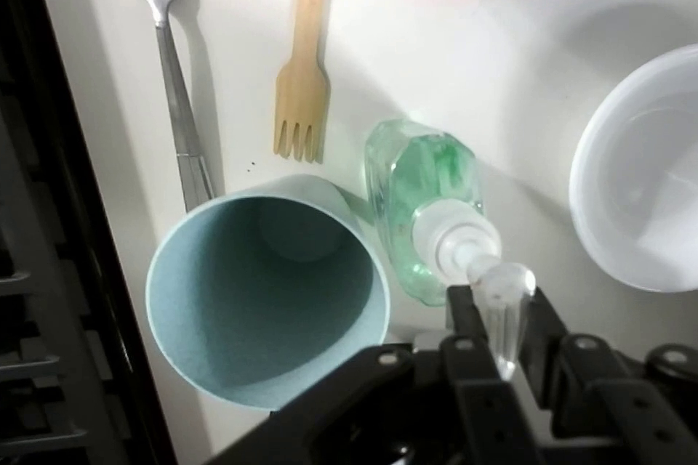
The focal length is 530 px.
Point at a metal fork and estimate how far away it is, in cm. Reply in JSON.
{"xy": [194, 174], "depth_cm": 30.1}
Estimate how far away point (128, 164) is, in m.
0.301
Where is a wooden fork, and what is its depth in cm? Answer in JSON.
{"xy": [297, 121], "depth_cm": 29.6}
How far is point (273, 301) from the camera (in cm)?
28.1
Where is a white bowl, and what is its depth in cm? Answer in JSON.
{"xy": [691, 168], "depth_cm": 32.3}
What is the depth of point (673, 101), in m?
0.303
